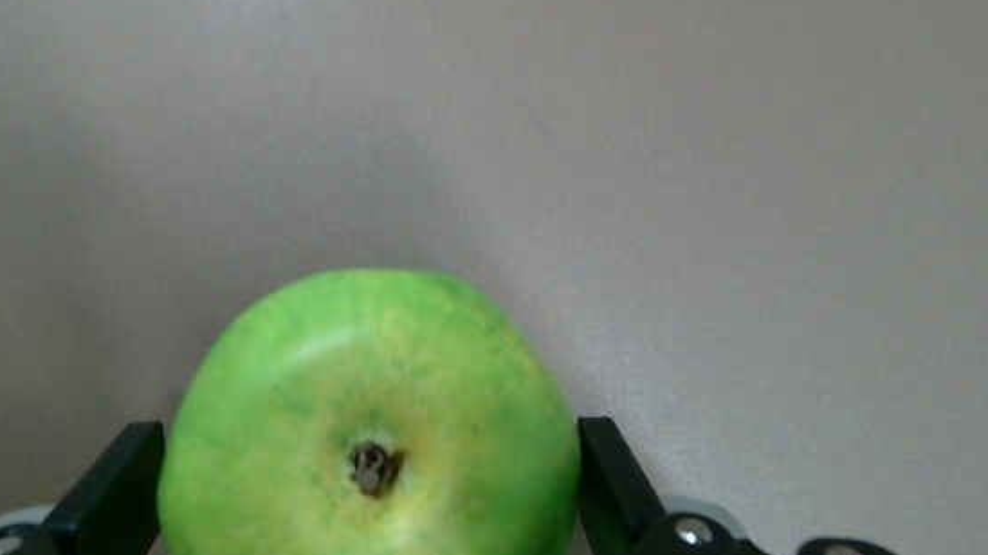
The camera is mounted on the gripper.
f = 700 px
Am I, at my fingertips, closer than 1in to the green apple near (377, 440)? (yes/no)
no
